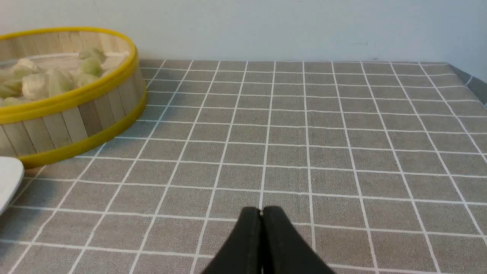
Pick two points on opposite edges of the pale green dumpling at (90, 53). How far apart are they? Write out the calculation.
True size ~ 4.2 cm
Edges: (79, 52), (105, 56)
Apparent size = sqrt((105 - 79)**2 + (56 - 52)**2) = 26 px
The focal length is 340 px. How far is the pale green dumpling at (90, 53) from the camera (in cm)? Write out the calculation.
Distance from the camera = focal length * true size / apparent size = 340 * 4.2 / 26 = 54.9 cm
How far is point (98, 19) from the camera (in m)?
0.58
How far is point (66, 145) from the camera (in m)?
0.39
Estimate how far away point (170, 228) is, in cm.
31.1
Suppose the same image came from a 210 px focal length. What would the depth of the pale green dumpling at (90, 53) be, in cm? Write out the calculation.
Distance from the camera = focal length * true size / apparent size = 210 * 4.2 / 26 = 33.9 cm
